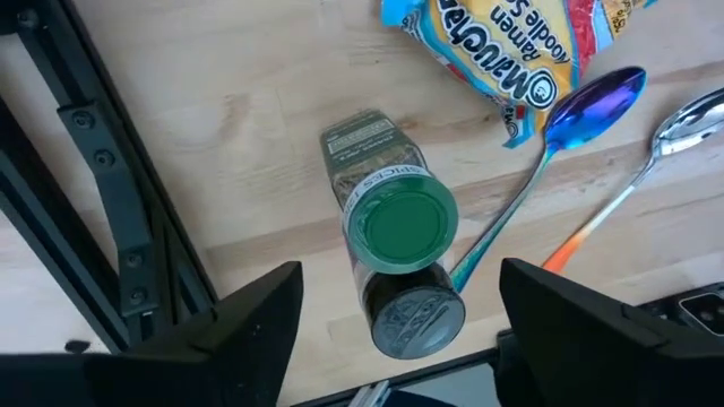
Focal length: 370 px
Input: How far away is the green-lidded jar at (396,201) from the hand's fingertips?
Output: 3.5 centimetres.
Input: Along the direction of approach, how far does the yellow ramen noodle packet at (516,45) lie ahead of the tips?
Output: 9.8 centimetres.
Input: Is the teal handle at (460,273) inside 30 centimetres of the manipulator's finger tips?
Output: Yes.
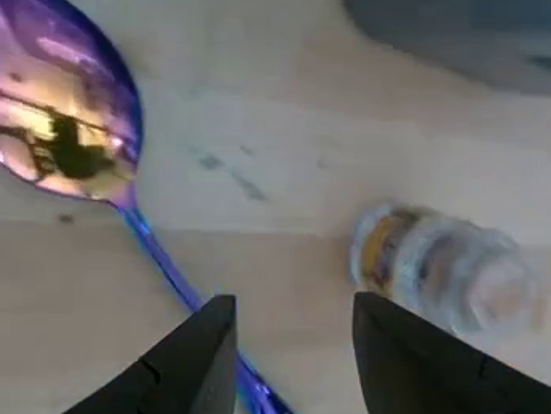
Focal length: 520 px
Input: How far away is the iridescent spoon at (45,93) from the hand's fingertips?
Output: 8.7 centimetres.
